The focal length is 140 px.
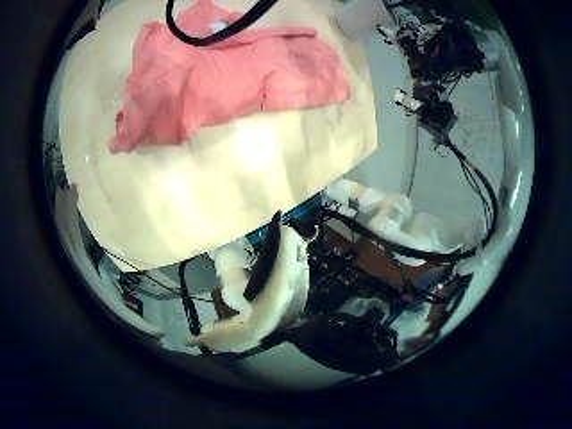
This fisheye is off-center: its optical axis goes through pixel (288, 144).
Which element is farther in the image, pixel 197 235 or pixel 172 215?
pixel 197 235

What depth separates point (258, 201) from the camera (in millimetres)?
336

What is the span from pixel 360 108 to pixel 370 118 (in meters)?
0.11

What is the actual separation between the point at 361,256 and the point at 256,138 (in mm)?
1648

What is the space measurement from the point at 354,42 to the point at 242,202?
0.74m

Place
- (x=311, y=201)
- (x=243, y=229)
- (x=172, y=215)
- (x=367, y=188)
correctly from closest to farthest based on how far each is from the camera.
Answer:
1. (x=172, y=215)
2. (x=243, y=229)
3. (x=367, y=188)
4. (x=311, y=201)

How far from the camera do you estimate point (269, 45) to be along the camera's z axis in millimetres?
265

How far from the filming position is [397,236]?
0.806ft

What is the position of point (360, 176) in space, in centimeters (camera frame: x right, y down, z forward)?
(78.1, 33.9, 134.1)

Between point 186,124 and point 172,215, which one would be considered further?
point 172,215

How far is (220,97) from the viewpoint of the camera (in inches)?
8.08

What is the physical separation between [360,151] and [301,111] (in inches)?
14.15

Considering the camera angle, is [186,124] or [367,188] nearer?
[186,124]

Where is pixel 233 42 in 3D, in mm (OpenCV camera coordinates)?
(-112, -211, 222)

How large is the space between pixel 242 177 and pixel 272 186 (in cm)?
8.9

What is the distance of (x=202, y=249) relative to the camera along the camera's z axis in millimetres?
262

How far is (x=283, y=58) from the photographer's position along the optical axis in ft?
0.95

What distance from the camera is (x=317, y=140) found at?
1.358ft

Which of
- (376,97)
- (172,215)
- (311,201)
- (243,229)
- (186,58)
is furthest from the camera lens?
(376,97)

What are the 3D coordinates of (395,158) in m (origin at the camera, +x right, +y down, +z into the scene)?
(0.917, 0.114, 0.953)

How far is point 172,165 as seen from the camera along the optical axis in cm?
22.1

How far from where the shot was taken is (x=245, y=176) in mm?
310

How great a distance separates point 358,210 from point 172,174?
0.53 metres
